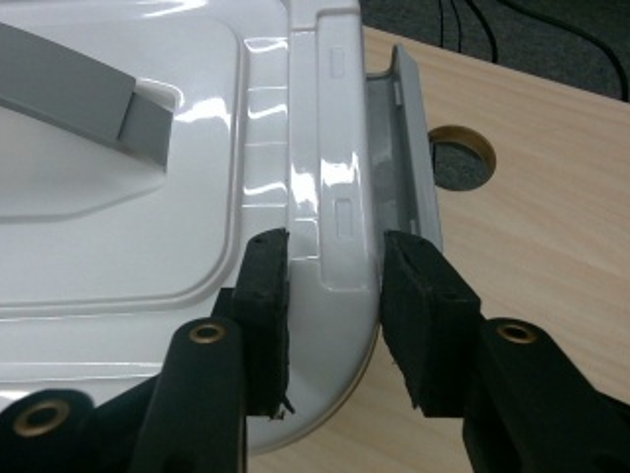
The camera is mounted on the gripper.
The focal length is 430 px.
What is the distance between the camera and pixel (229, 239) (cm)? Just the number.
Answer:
14.6
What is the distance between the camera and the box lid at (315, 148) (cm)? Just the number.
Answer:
13.1
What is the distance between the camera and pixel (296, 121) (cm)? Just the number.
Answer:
13.8
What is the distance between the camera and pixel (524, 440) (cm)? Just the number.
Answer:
5.4
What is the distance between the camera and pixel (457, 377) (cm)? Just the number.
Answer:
7.8
